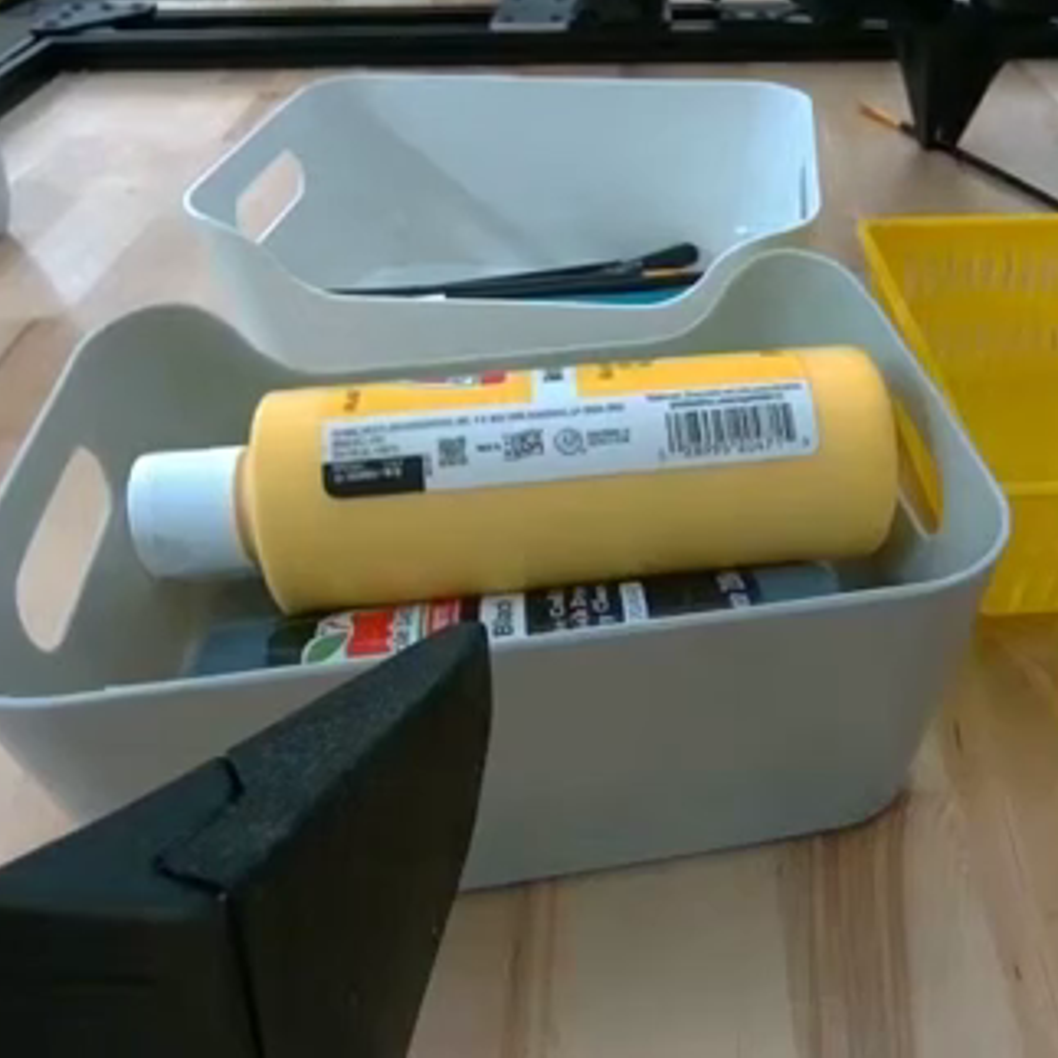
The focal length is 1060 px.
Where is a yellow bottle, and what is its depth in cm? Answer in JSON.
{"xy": [610, 470], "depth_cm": 22.0}
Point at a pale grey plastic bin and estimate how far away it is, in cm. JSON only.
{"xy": [699, 732], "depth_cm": 20.4}
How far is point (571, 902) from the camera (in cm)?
23.1
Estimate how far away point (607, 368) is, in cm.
23.6
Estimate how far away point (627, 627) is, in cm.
18.1
